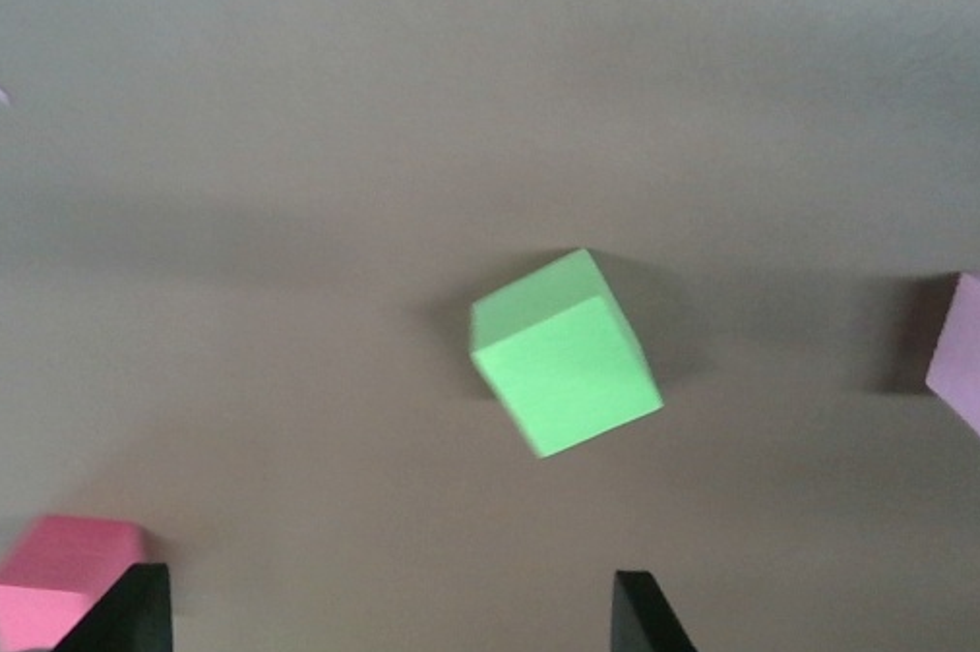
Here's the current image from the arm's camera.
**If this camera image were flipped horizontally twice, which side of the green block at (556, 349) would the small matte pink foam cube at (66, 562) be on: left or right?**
Left.

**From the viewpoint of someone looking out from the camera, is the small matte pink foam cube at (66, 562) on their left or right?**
Left.

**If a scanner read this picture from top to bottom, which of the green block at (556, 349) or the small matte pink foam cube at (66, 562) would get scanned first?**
The green block.

